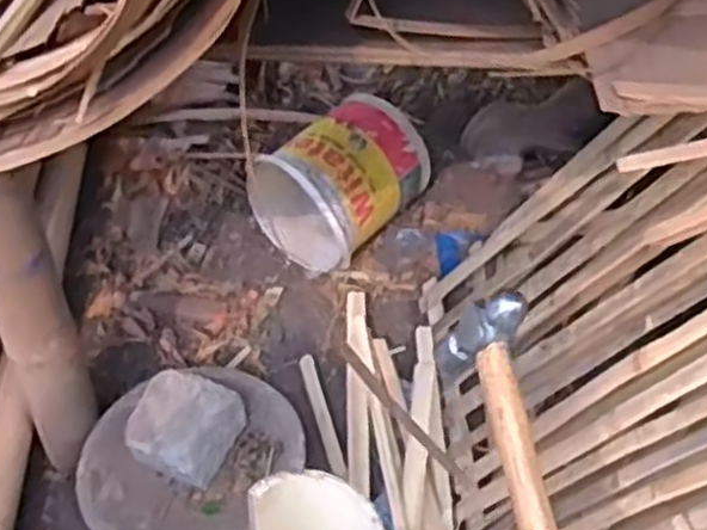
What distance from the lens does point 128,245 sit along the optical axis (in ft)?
4.16

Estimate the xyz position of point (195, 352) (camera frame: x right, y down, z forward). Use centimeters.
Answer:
(-20.4, 11.4, 115.5)

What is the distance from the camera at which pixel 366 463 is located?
40.88 inches

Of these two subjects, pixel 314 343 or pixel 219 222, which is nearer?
pixel 314 343

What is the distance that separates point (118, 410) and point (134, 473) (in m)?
0.07

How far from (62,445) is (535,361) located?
0.54 metres

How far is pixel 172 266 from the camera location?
4.082 feet

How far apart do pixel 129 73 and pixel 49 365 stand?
1.855 feet

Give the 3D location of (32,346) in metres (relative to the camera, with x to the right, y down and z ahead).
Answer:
(-0.321, 0.082, 0.902)

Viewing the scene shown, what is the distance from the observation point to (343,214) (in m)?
1.13

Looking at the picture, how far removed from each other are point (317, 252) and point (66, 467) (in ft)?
1.43

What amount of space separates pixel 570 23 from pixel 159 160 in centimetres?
95.7

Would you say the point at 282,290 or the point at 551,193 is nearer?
the point at 551,193

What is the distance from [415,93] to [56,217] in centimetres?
60.8

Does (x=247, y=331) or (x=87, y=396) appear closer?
(x=87, y=396)

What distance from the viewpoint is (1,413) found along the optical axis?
100.8 cm

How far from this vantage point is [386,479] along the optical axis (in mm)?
1014

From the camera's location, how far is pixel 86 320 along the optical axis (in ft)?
3.87

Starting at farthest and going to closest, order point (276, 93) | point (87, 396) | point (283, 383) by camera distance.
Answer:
point (276, 93)
point (283, 383)
point (87, 396)

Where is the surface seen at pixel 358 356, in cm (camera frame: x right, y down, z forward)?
(0.7, 11.5, 112.1)

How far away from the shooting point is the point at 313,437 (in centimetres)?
106.5

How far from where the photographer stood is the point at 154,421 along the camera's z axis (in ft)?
3.19

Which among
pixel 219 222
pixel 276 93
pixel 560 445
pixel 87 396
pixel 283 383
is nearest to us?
pixel 560 445
